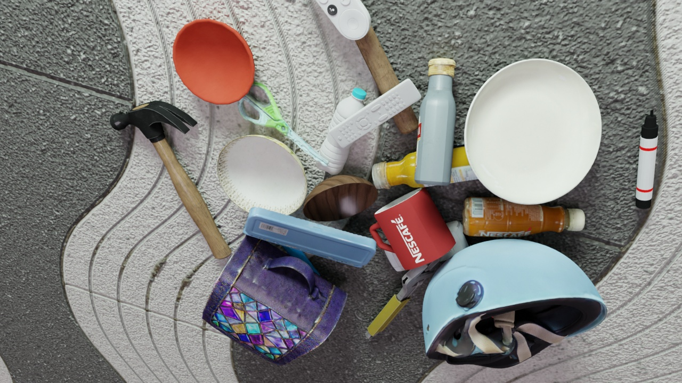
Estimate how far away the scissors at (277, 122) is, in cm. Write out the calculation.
Edge pixels: (255, 81), (325, 166)
Real size parallel to the image plane ≈ 16.2 cm
Apparent size = √((325 - 255)² + (166 - 81)²) = 110 px
Focal length ≈ 490 px
Depth = focal length × real size / apparent size = 490 × 16.2 / 110 = 72.2 cm
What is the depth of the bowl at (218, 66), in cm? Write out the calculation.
Edge pixels: (213, 20), (214, 104)
Real size parallel to the image plane ≈ 12.0 cm
Apparent size = √((214 - 213)² + (104 - 20)²) = 84 px
Depth = focal length × real size / apparent size = 490 × 12.0 / 84 = 70.0 cm
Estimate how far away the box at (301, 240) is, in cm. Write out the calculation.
Edge pixels: (247, 220), (374, 255)
Real size parallel to the image plane ≈ 21.3 cm
Apparent size = √((374 - 247)² + (255 - 220)²) = 132 px
Depth = focal length × real size / apparent size = 490 × 21.3 / 132 = 79.1 cm
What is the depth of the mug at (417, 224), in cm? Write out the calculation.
Edge pixels: (393, 200), (428, 263)
Real size parallel to the image plane ≈ 11.0 cm
Apparent size = √((428 - 393)² + (263 - 200)²) = 72 px
Depth = focal length × real size / apparent size = 490 × 11.0 / 72 = 74.9 cm
